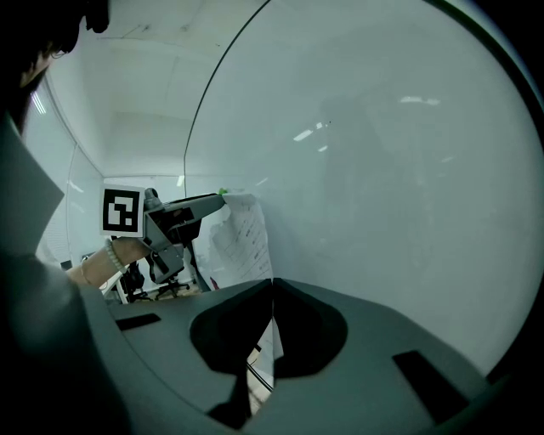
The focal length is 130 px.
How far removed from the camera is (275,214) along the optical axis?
0.129 m

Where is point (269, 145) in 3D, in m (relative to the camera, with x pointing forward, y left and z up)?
(0.128, 0.005, 0.076)

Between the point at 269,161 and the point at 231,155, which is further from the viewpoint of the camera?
the point at 231,155

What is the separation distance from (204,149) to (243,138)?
276 mm

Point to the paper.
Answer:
(242, 234)

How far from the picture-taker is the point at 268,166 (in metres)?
0.132

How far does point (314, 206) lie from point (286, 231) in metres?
0.038

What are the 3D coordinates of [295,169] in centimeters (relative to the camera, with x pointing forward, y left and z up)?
(10.6, -1.9, 4.0)

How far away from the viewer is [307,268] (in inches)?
4.18

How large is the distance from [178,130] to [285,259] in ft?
12.627

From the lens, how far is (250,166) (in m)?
0.158

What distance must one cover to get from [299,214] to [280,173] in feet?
0.143

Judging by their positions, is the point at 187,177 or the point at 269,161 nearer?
the point at 269,161

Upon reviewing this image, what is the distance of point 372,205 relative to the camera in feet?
0.214

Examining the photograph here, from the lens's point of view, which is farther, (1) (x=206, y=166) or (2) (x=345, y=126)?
(1) (x=206, y=166)

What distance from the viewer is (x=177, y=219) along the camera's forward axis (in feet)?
0.559

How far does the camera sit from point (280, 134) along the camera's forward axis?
0.374ft

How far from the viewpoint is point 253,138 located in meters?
0.148
